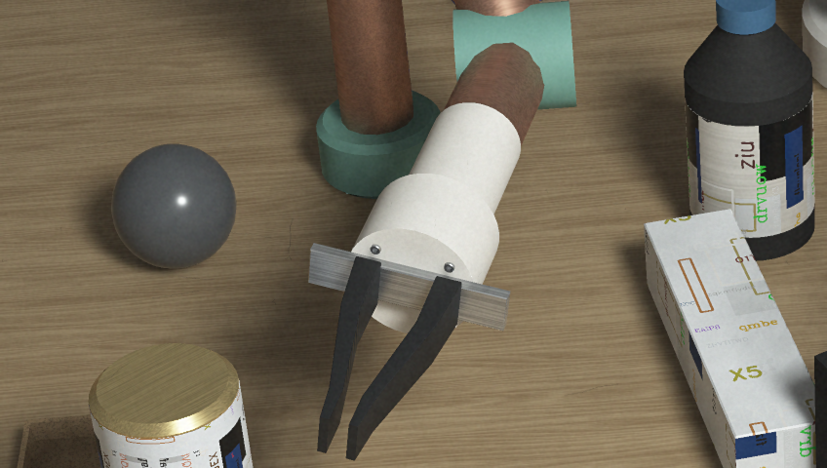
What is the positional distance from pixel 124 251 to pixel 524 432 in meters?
0.28

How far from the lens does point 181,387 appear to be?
1.23 m

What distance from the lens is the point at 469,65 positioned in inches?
54.09

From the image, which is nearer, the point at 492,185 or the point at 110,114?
the point at 492,185

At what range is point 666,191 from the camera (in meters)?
1.54

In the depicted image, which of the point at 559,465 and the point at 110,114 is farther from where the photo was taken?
the point at 110,114

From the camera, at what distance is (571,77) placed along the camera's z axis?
138.1cm

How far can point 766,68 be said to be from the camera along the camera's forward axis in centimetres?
143.0

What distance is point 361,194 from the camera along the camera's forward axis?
61.50 inches

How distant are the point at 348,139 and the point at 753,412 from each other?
336 millimetres

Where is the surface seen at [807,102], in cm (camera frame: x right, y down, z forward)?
(20.1, -6.7, 144.9)

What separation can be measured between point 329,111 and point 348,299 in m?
0.36

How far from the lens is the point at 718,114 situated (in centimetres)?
143.9

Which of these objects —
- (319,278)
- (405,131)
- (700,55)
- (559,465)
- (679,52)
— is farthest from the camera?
(679,52)

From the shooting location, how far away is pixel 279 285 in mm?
1505

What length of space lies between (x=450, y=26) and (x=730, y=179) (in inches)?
12.23

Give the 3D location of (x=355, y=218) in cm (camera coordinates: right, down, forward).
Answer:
(-3.2, -0.8, 155.2)
